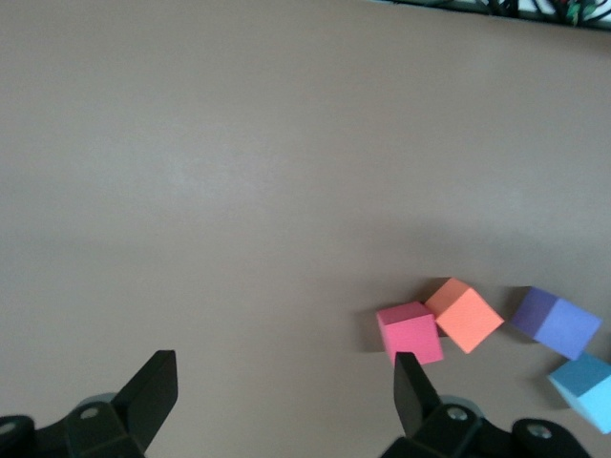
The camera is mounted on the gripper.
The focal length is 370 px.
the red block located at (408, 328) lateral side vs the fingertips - Right.
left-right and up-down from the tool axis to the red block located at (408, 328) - Right by 13 cm, then down by 8 cm.
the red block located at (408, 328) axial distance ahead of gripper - 28 cm.
